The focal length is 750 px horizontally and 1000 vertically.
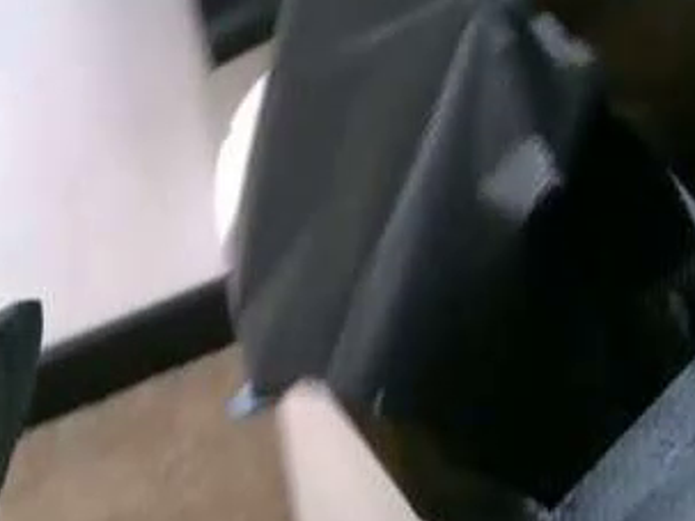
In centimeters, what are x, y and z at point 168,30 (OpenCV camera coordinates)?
(-12.5, -11.9, 52.0)

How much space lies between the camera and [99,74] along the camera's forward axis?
508 millimetres

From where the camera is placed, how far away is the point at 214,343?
2.063ft

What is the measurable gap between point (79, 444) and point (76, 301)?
0.279ft

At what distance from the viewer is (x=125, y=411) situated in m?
0.587

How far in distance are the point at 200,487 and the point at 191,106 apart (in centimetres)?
21.2

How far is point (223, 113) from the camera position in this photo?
562 mm

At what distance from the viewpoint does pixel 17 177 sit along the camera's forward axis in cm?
50.5

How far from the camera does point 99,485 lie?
538 mm

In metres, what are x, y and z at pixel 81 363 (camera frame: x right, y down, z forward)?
(-0.214, 0.063, 0.579)

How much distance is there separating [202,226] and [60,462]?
0.179m

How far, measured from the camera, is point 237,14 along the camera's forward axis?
0.481m

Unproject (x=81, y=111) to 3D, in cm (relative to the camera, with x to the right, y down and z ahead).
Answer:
(-18.6, -7.8, 51.0)

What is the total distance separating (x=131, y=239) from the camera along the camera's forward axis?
564mm

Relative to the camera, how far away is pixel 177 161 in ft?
1.834
